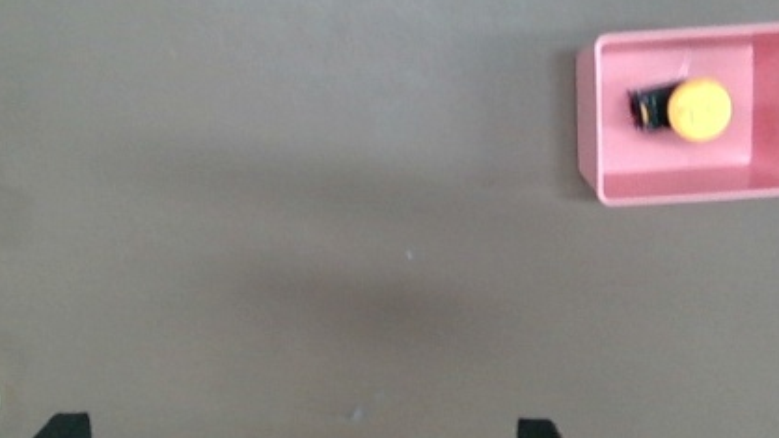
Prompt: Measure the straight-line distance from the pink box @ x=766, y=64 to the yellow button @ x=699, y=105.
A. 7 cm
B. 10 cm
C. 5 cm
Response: B

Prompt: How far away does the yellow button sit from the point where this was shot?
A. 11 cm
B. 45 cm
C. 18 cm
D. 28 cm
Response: B

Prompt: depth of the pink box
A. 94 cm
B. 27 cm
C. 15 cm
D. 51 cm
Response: D

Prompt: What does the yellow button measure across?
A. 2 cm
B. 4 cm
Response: B

